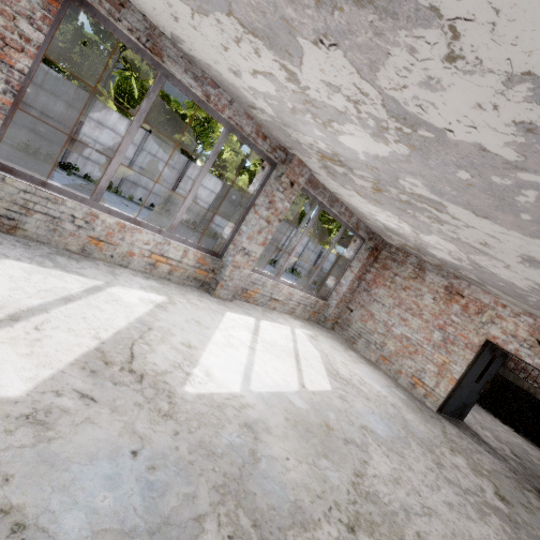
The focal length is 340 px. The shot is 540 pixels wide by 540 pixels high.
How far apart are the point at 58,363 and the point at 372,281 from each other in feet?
29.1

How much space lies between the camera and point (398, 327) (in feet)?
31.0

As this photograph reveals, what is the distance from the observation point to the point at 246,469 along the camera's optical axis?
114 inches

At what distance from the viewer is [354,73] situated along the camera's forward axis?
2.68m

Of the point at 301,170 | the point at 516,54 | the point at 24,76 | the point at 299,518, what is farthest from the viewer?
the point at 301,170

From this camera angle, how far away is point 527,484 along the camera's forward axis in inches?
275

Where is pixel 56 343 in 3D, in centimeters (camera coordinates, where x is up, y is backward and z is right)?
(-64, -306, -185)

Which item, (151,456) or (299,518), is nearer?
(151,456)

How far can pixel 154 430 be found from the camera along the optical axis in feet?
8.99

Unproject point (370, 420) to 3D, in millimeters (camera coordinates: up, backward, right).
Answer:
(-2409, -5432, 1613)

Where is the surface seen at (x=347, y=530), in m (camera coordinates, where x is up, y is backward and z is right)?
(-2.19, -2.86, 0.66)

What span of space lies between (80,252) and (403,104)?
4.65 m

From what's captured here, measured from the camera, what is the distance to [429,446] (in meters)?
5.84

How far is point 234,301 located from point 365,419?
351cm

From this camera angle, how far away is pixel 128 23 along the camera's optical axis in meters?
4.18

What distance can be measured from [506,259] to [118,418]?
5316 millimetres

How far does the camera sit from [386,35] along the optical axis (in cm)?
208

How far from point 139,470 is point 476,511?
466cm

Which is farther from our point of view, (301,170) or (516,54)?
(301,170)

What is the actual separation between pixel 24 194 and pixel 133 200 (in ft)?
54.2

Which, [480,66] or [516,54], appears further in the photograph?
[480,66]

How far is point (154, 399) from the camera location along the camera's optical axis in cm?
308

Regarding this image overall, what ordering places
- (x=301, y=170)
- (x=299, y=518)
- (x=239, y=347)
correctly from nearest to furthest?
1. (x=299, y=518)
2. (x=239, y=347)
3. (x=301, y=170)
